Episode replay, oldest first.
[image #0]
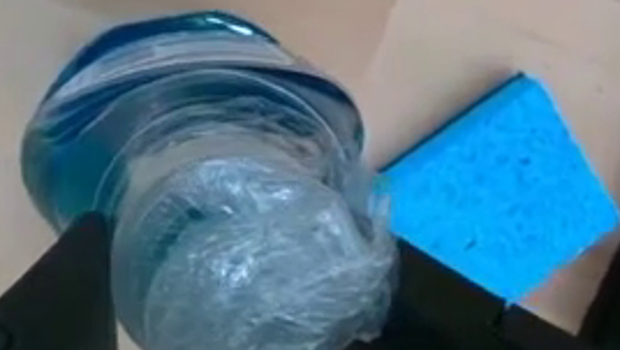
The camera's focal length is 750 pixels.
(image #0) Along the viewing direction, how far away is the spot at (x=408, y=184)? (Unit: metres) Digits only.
0.258
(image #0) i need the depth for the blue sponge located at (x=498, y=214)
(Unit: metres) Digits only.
0.269
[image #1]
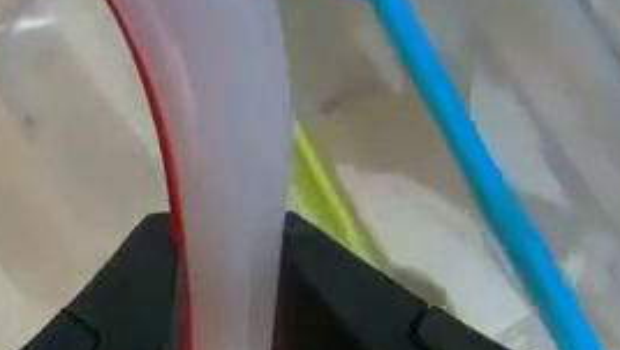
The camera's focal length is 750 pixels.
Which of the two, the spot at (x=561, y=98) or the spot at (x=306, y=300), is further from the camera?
spot at (x=561, y=98)
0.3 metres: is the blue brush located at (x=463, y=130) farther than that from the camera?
no
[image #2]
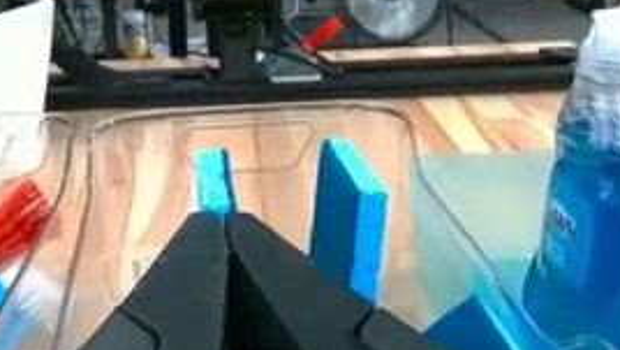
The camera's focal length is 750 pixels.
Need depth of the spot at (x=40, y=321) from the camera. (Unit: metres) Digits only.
0.408
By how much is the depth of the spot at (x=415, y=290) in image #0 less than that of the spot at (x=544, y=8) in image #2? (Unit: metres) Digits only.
4.913
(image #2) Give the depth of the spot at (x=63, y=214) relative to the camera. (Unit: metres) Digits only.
0.529
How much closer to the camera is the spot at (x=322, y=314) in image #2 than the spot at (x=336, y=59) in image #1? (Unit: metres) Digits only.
0.180
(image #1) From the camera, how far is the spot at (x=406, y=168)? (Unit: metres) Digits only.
0.263
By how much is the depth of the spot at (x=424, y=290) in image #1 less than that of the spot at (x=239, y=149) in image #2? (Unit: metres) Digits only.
0.378
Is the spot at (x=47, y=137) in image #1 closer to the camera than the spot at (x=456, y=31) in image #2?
yes
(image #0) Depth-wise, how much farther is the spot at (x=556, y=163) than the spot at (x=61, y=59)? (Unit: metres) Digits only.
0.042
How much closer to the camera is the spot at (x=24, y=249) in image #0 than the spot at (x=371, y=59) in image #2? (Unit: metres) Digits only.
0.613
